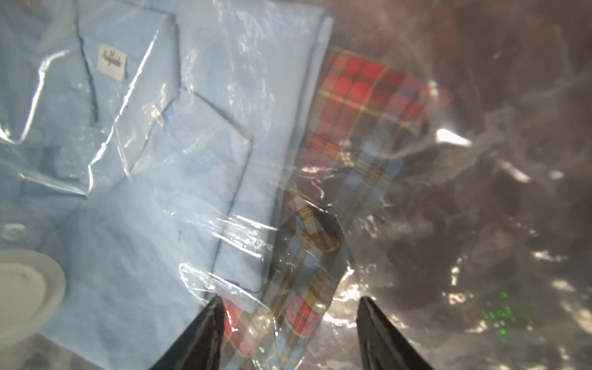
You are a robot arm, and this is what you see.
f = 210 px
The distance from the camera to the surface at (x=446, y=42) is 8.8 cm.
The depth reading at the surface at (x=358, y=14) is 9.3 cm.
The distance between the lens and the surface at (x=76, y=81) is 12.7 cm.
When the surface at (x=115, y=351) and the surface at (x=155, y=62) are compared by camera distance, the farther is the surface at (x=115, y=351).
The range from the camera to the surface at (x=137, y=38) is 11.3 cm.
